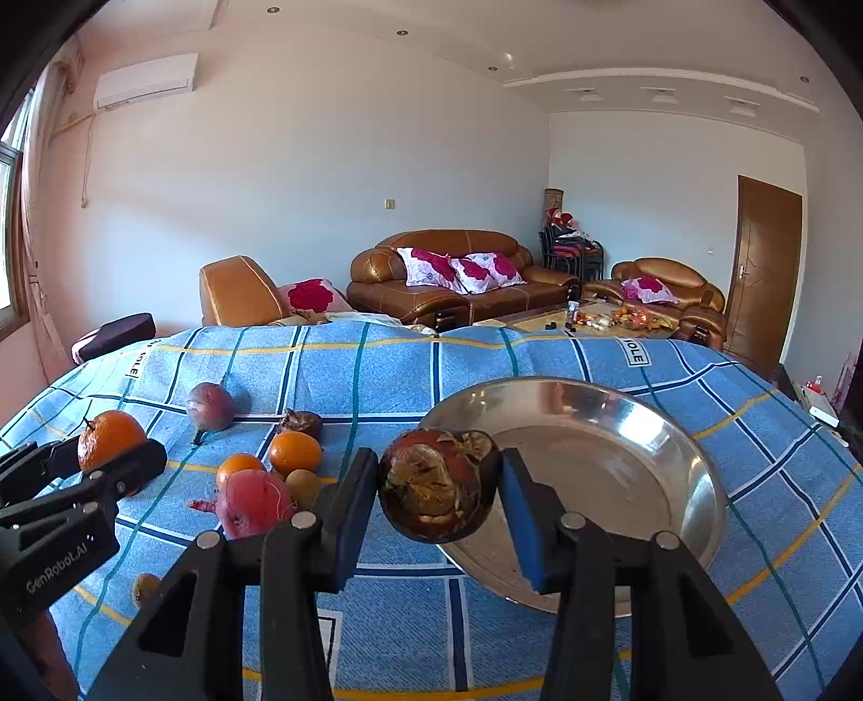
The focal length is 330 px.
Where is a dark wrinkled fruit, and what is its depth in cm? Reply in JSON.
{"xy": [438, 478], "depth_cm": 10.2}
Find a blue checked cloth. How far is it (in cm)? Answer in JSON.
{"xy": [415, 626], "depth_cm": 13.4}
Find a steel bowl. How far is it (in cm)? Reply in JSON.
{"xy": [618, 463], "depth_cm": 24.8}
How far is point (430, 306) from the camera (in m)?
2.072
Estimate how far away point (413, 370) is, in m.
0.323
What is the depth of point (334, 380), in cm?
31.9
